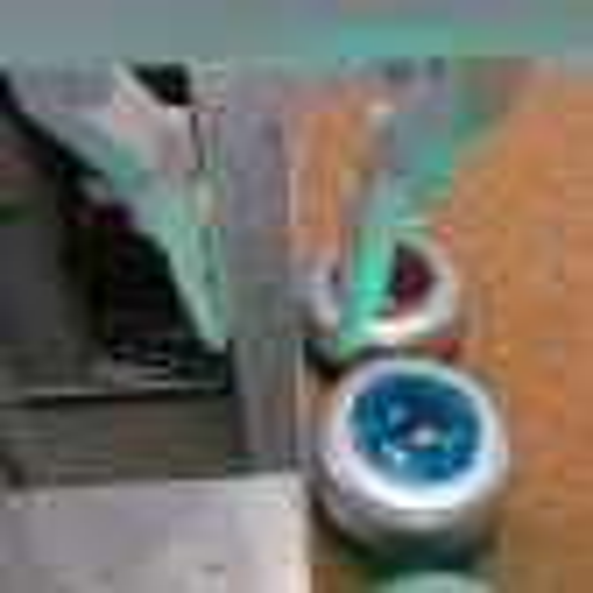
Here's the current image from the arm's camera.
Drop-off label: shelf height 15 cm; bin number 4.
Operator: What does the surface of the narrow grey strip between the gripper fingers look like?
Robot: It is grey with small dark speckles scattered over it.
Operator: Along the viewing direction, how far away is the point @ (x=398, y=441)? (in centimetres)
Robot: 24.2 cm
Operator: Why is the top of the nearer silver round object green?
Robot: It isn't green; its centre is blue.
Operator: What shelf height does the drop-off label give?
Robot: 15 cm
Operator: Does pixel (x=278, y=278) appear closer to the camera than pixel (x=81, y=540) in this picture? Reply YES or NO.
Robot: NO
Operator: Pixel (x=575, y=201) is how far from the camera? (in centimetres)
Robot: 38.6 cm
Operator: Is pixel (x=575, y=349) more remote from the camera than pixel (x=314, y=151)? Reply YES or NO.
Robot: NO
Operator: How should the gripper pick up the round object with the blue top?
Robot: Grip its silver rim from opposite sides.
